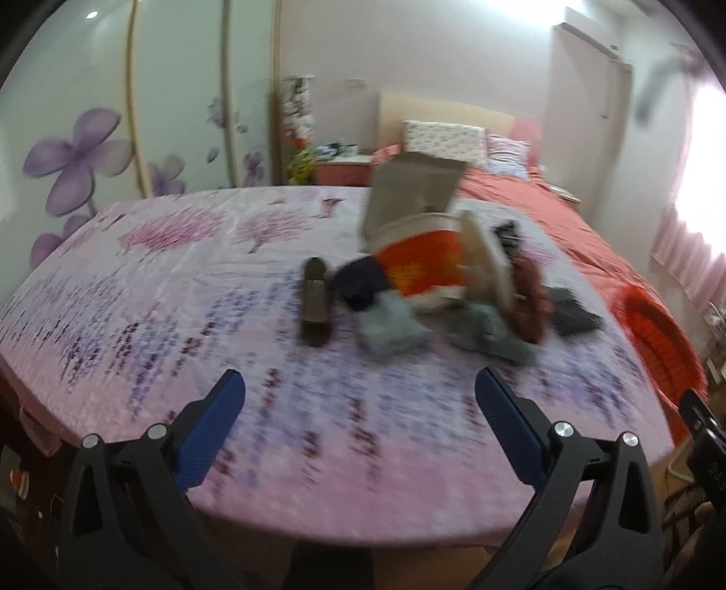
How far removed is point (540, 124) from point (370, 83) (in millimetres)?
1578

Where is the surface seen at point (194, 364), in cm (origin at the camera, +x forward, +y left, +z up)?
(20.4, 14.3, -5.9)

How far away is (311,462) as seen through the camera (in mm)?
154

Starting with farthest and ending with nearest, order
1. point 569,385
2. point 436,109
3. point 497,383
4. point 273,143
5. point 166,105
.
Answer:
point 273,143, point 436,109, point 166,105, point 569,385, point 497,383

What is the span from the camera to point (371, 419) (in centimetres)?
18.3

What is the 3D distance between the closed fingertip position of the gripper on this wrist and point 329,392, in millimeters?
80

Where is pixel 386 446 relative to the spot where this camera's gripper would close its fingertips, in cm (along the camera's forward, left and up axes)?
(3.6, -1.7, -6.5)

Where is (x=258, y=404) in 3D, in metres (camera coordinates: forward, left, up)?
(0.184, 0.076, -0.079)

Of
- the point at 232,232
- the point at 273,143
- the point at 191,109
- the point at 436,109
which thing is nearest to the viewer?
the point at 232,232

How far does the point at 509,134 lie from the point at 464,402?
8.388 ft

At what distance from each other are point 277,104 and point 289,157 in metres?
0.51

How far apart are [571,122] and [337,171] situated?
2378 millimetres

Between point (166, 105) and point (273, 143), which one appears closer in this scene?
point (166, 105)

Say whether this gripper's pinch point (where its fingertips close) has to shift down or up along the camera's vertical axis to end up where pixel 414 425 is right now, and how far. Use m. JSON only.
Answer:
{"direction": "down", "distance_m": 0.056}

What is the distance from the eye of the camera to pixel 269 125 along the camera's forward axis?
1.88 meters

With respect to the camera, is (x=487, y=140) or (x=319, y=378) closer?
(x=319, y=378)

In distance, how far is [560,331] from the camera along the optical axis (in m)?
0.25

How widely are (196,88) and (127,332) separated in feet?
4.57

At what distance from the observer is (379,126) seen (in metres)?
1.96

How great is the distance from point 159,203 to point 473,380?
743mm

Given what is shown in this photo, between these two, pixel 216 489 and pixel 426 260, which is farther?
pixel 426 260

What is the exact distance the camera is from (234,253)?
1.131 feet

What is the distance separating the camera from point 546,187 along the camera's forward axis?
1.79 metres

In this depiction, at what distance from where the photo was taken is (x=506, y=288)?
0.22 m

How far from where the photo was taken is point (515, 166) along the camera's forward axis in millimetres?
1890

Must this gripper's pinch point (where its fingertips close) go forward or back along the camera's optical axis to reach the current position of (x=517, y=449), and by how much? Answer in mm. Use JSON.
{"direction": "back", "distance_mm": 60}

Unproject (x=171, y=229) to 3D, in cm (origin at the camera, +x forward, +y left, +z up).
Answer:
(40.8, 34.4, 12.1)
